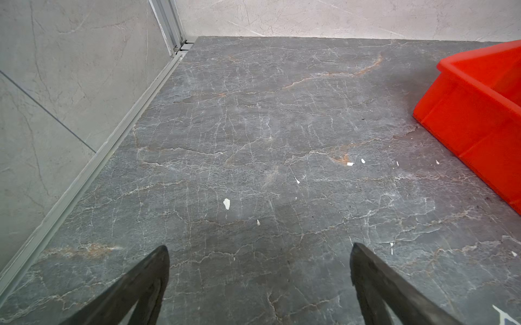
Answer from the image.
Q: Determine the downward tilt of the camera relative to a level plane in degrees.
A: 55
